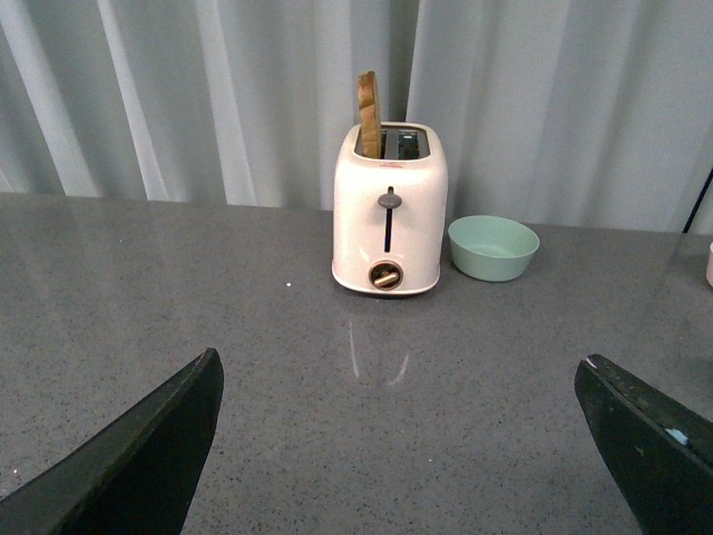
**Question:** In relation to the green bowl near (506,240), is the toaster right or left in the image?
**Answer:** left

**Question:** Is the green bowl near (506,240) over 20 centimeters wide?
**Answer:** nope

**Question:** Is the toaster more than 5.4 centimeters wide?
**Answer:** yep

